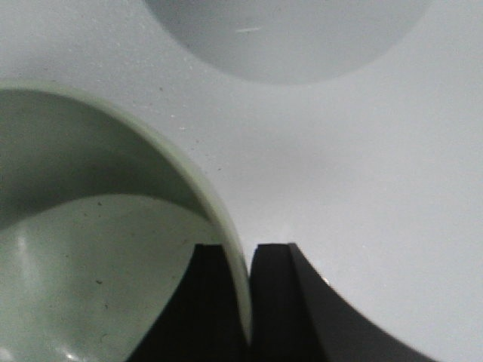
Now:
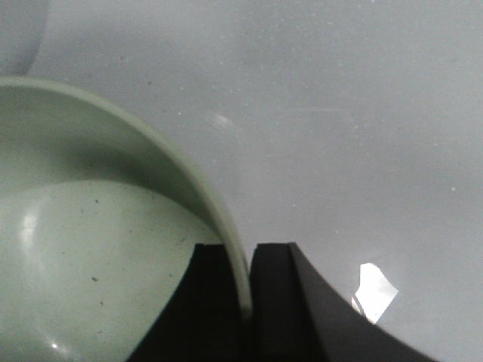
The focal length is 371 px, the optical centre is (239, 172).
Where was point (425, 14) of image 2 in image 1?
out of view
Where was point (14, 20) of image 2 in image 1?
out of view
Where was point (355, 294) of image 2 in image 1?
out of view
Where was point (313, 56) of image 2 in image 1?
out of view
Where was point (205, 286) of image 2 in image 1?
on the gripper
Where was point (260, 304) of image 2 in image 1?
on the gripper
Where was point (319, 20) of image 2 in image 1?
out of view
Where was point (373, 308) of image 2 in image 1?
out of view
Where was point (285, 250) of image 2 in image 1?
on the gripper
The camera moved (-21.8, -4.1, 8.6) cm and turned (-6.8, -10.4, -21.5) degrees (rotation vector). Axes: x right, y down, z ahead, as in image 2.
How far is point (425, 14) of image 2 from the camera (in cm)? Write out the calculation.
In image 1: out of view, so can't triangulate
Depth ≈ 13.1 cm
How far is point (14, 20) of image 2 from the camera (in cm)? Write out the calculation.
In image 1: out of view, so can't triangulate
Depth ≈ 15.8 cm
